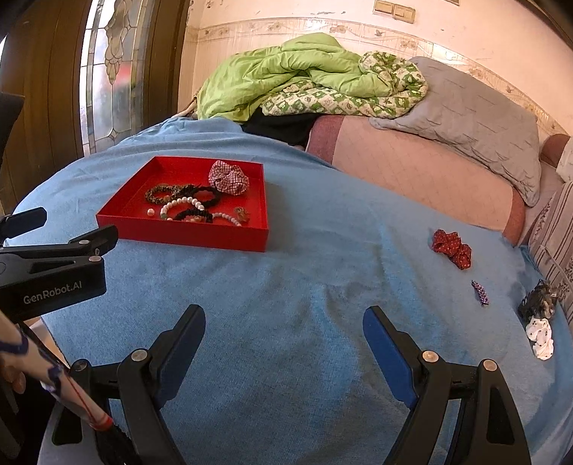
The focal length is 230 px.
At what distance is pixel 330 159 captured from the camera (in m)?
0.691

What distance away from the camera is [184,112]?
2.670 feet

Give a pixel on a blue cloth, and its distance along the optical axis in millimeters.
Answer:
(307, 286), 257 millimeters

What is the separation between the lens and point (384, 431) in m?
0.120

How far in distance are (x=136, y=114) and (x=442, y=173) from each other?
134.4 centimetres

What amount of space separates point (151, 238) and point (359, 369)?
0.916ft

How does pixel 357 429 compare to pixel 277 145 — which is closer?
pixel 357 429

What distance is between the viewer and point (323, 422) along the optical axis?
13.0cm

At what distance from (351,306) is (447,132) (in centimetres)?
63.1

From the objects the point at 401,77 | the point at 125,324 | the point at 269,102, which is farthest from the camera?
the point at 269,102

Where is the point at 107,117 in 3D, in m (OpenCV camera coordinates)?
(-0.833, -0.555, 0.748)

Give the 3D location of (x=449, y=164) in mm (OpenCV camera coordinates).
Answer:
(493, -213, 559)

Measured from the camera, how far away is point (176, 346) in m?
0.073

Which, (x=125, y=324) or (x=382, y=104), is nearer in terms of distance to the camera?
(x=125, y=324)

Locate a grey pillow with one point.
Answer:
(474, 120)

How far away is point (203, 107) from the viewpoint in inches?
29.64

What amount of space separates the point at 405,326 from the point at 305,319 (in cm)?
11.9

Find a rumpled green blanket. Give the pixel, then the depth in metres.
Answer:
[281,74], 0.692 metres

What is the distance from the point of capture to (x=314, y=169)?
61.5cm

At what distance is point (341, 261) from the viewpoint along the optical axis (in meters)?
0.307

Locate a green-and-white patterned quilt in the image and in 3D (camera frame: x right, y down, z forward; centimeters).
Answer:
[364,93], at (23.8, -42.9, 59.3)
